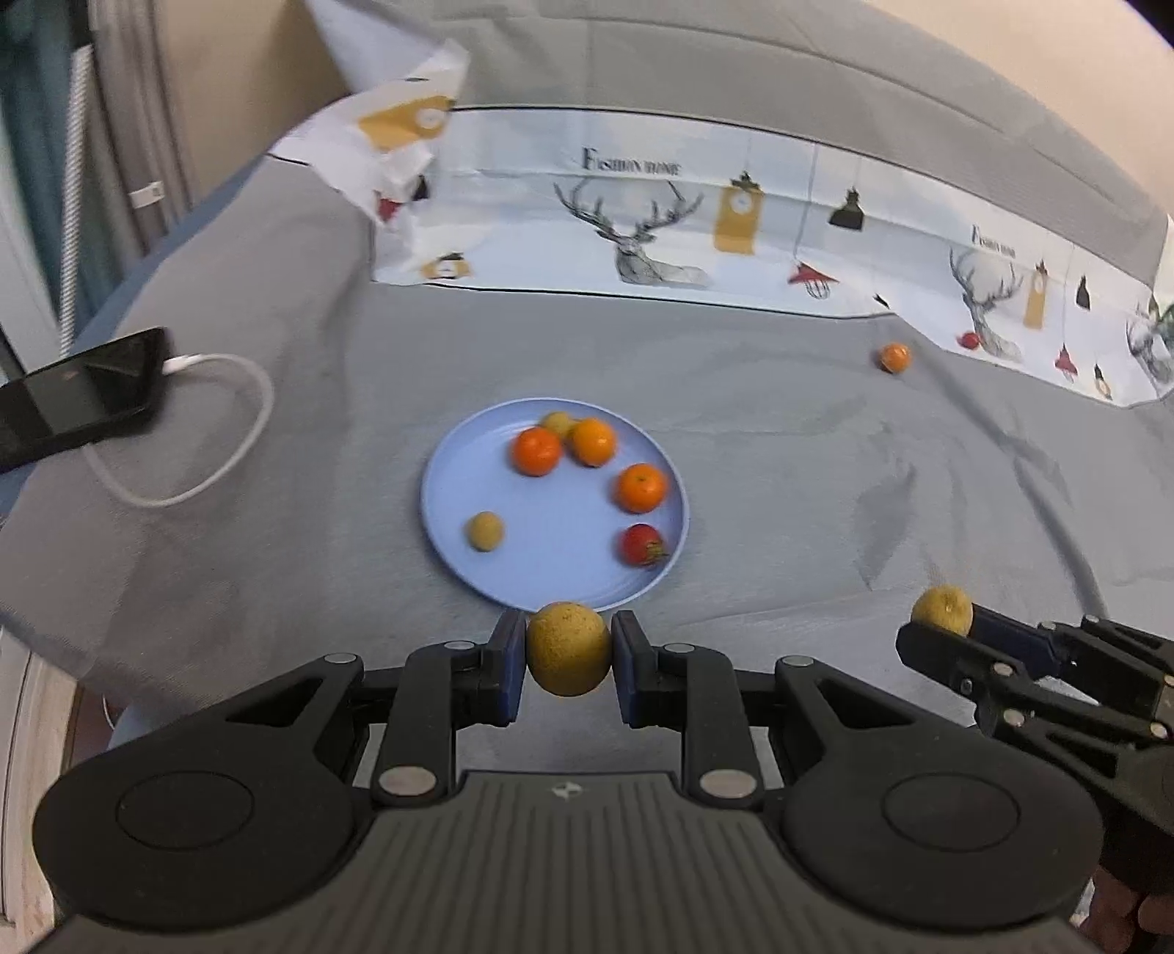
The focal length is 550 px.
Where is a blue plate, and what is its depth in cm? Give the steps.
Pixel: (564, 525)
Endpoints: (421, 507), (686, 501)
Span in pixels = sqrt((686 - 421)^2 + (507 - 501)^2) = 265 px
True span: about 19.6 cm
Distance = focal length * true span / span in pixels = 550 * 19.6 / 265 = 40.7 cm
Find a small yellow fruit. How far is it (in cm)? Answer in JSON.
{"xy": [569, 641], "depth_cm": 12.7}
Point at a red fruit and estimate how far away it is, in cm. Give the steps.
Pixel: (642, 548)
Endpoints: (620, 554), (661, 537)
Span in pixels = sqrt((661 - 620)^2 + (554 - 537)^2) = 44 px
True span: about 3.2 cm
Distance = focal length * true span / span in pixels = 550 * 3.2 / 44 = 40.0 cm
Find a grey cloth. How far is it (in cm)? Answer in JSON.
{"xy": [841, 485], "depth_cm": 46.4}
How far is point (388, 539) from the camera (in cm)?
38.2
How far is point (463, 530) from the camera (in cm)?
38.8
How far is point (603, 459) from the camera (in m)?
0.433
